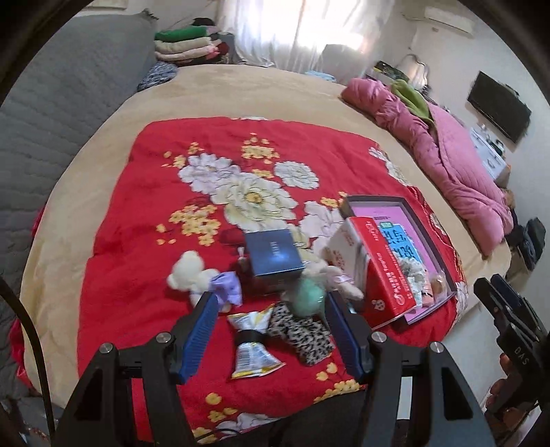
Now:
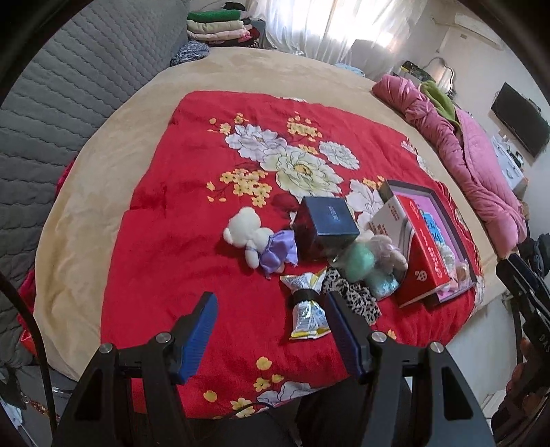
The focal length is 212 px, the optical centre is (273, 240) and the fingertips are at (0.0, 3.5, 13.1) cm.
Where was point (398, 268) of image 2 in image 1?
[352, 298]
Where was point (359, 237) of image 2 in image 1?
[306, 270]
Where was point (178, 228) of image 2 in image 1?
[133, 273]
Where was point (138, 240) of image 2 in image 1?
[100, 286]
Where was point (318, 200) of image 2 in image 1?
[262, 236]
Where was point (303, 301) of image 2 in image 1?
[244, 343]
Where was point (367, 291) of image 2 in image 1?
[318, 325]
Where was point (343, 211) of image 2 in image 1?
[289, 244]
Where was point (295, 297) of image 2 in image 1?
[238, 338]
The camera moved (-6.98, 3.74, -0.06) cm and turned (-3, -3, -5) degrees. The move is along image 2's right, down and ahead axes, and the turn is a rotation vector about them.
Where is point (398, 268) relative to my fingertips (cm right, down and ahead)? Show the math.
In image 1: (352, 298)
Lens distortion: too large to triangulate
Depth by eye ~ 28.0 cm
Right of the camera ~ 19.1 cm
Down from the camera ~ 4.3 cm
Offset = (right, down, depth) - fingertips = (19.1, 4.3, 28.0) - (0.0, 3.5, 13.1) = (19.1, 0.8, 14.9) cm
Would closing now pinch that exact spot? no
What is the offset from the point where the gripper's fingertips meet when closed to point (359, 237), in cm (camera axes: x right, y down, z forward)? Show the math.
In image 1: (306, 270)
Lens distortion: too large to triangulate
Depth by eye ~ 30.8 cm
Right of the camera ~ 13.3 cm
Down from the camera ~ -0.4 cm
Offset = (right, down, depth) - fingertips = (13.3, -0.4, 30.8) - (0.0, 3.5, 13.1) = (13.3, -3.9, 17.7) cm
Would closing now pinch that exact spot? no
